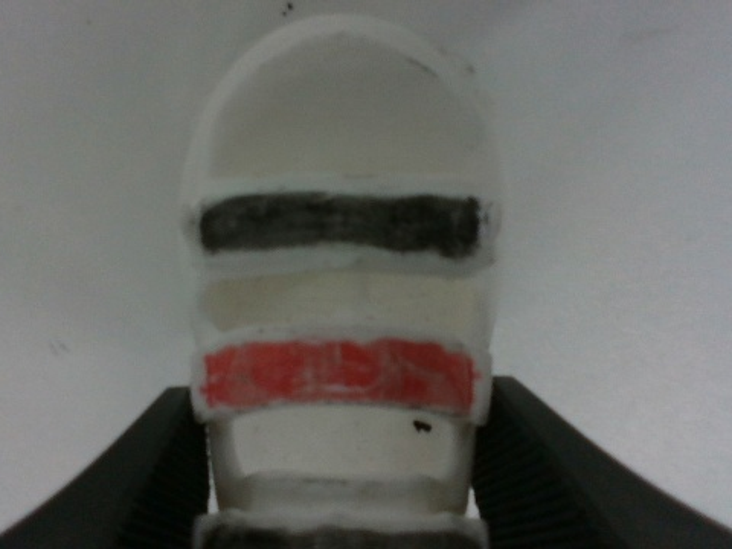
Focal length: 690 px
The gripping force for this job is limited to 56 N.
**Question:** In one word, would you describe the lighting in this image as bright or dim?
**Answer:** Dim

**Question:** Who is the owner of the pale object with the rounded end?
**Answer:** The photo cannot show that.

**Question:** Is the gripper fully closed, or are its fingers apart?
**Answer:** The gripper is not fully closed, as its dark fingers are apart on either side of an object.

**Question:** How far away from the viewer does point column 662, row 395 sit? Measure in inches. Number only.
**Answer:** 5.3

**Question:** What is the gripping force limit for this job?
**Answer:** The gripping force limit for this job is 56 N.

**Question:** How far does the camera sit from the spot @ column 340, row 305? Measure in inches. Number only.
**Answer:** 3.5

